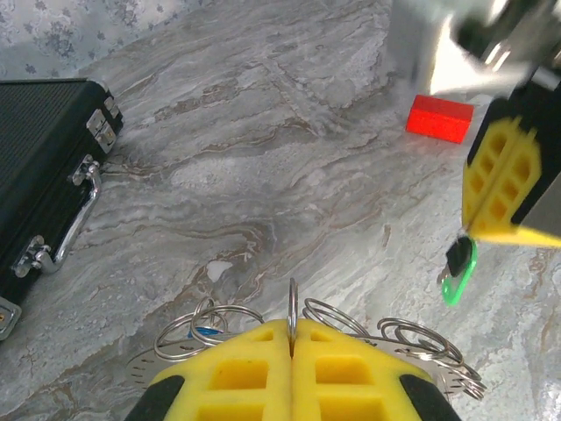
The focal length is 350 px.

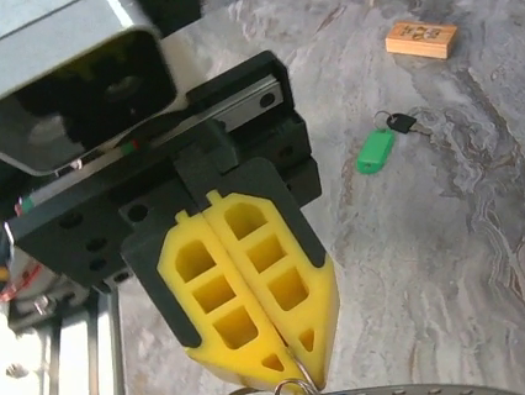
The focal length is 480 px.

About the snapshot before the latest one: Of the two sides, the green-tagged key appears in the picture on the right.
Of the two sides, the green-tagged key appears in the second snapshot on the right.
